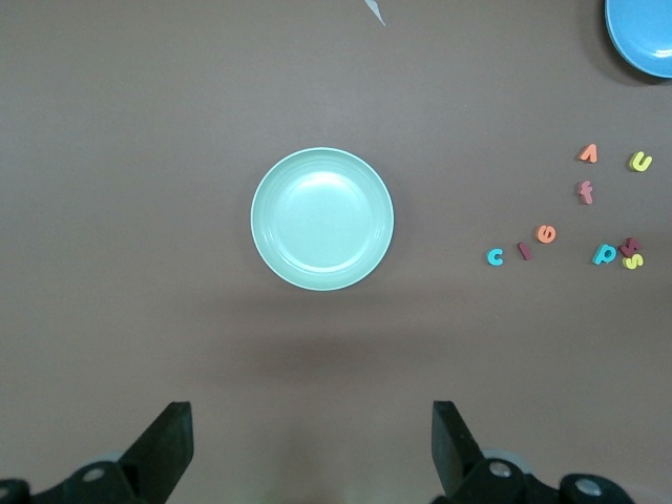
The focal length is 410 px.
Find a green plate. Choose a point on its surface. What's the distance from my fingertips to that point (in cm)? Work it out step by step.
Where the fingertips would meet: at (313, 410), depth ~ 16.4 cm
Green plate: at (322, 214), depth ~ 58.2 cm
Forward = object depth - fingertip depth = 58.2 - 16.4 = 41.8 cm
Right of the fingertips ~ -1.3 cm
Down from the fingertips ~ -12.2 cm
Straight-line distance = sqrt(forward**2 + right**2 + down**2) = sqrt(41.8**2 + (-1.3)**2 + (-12.2)**2) = 43.6 cm
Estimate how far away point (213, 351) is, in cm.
61.9
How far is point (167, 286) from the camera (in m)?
0.60
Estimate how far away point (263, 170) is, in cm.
57.8
